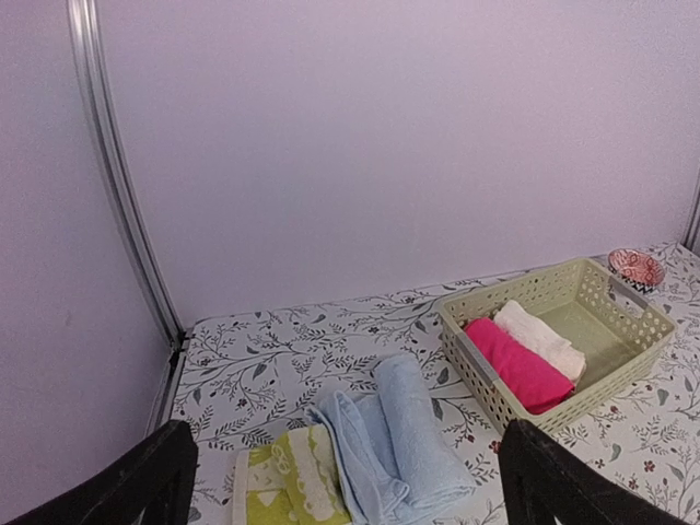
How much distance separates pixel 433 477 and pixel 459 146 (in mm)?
441

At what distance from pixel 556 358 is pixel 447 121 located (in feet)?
1.16

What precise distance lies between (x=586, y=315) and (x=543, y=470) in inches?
22.30

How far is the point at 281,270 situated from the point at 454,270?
11.59 inches

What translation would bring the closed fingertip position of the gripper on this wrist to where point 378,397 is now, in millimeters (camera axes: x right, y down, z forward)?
(39, 116, 331)

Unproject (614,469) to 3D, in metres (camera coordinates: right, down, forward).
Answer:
(0.299, 0.238, 0.295)

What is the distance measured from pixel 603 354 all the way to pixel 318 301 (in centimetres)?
46.4

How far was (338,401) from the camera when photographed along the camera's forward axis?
38.3cm

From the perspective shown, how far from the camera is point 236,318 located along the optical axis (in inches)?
23.92

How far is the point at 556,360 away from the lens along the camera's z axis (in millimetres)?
396

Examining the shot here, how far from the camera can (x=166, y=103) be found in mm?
436

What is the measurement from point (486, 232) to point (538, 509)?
57.1 centimetres

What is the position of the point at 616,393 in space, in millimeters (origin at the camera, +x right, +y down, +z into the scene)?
(351, 177, 376)

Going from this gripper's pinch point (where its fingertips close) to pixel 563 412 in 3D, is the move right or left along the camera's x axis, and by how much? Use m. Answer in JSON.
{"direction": "right", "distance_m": 0.232}

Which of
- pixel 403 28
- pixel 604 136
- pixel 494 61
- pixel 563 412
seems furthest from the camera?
pixel 604 136

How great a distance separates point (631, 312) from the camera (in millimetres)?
439

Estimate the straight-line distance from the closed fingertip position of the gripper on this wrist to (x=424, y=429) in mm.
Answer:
284

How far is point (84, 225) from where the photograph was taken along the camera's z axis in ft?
1.30

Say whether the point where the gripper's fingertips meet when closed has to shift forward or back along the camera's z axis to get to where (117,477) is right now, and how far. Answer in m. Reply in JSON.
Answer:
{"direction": "back", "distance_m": 0.033}

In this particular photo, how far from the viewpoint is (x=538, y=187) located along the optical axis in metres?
0.57

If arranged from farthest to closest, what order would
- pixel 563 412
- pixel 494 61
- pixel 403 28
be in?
pixel 494 61
pixel 403 28
pixel 563 412

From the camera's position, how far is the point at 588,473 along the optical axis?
0.06m

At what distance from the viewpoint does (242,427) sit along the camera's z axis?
417mm

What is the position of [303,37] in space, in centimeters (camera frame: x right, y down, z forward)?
(-5.6, -28.3, 42.2)

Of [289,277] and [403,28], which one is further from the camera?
[289,277]

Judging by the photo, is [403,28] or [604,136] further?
[604,136]

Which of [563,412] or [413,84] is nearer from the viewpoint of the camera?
[563,412]
